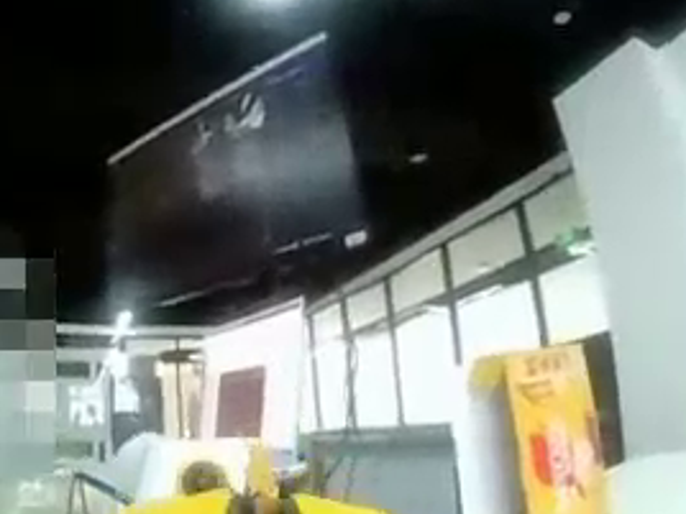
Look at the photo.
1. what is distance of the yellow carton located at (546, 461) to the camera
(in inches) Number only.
19.2
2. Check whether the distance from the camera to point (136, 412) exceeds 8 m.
No
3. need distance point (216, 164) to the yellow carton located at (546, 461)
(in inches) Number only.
26.5
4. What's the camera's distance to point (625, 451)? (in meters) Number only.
2.334
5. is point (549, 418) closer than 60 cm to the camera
Yes
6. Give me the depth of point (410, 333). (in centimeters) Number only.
475.3
